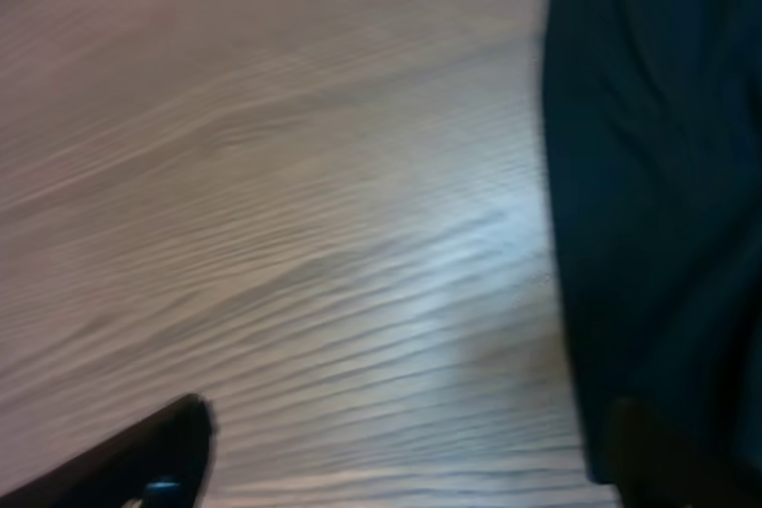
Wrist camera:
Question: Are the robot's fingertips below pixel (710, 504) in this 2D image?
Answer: no

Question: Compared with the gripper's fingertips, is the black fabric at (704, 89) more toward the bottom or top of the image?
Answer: top

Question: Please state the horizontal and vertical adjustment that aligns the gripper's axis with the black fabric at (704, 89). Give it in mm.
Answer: 136 mm to the right; 52 mm up

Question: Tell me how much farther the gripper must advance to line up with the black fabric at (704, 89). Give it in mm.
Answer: 151 mm

